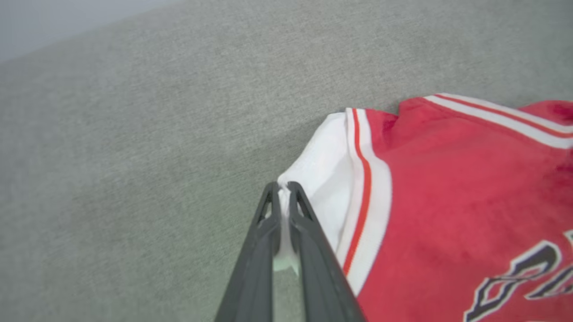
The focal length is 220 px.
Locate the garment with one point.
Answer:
(447, 201)

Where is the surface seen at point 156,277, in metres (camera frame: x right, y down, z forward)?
(-0.094, 0.089, 0.156)

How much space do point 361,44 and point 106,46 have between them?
23.4 centimetres

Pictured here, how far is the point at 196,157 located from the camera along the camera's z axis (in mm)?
172

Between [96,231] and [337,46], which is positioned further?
[337,46]

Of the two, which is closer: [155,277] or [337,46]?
[155,277]

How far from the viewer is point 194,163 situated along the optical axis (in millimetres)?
171

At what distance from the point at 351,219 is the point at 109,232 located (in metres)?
0.175

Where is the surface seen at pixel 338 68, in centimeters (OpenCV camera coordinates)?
(4.7, -7.7, 19.6)

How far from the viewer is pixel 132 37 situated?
0.638 ft

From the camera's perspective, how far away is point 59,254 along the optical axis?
156 millimetres

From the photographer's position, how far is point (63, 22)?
251 mm

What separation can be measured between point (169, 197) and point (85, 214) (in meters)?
0.066

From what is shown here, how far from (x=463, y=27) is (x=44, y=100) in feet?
1.326

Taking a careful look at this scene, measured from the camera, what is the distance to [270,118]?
0.182 m

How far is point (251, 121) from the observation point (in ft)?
0.591

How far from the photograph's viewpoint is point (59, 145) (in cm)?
17.0

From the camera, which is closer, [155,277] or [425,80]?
[155,277]
